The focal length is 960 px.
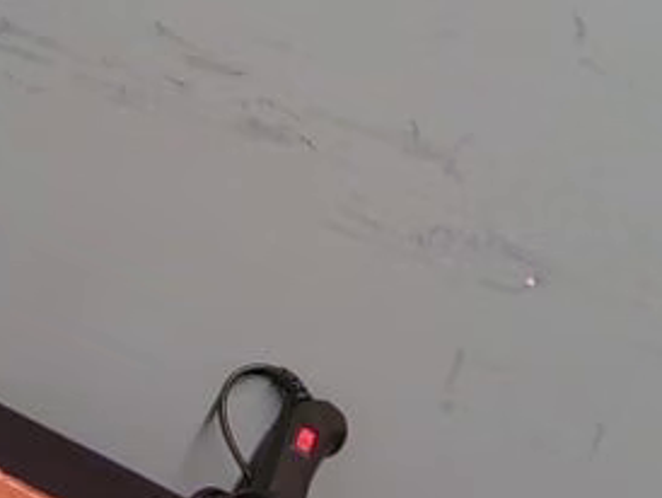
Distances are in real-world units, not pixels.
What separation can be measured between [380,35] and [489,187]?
7.1 cm

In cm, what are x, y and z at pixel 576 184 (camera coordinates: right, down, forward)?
(8.9, -2.3, 37.7)

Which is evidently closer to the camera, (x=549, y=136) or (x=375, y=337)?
(x=549, y=136)

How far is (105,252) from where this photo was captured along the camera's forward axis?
1.345 ft

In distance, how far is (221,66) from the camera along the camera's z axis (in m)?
0.39

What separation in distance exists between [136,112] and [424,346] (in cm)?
15.3

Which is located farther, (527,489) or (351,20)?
(527,489)

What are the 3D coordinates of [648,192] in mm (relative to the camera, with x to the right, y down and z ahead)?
(114, -19, 375)

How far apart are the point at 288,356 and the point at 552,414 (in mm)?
109

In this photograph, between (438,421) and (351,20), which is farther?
(438,421)

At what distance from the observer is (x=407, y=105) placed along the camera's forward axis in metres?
0.38

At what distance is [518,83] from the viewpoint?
37.2 cm

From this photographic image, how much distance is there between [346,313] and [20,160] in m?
0.16

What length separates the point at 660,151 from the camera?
0.37 m

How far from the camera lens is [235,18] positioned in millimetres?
381

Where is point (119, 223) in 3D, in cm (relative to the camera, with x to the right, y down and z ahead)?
(-9.1, -1.1, 40.6)

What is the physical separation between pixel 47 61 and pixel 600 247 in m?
0.23

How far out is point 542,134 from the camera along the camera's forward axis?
37.5 centimetres

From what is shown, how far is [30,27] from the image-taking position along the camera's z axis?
1.291 ft

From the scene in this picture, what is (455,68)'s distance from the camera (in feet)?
1.23

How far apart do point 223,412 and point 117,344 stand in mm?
58
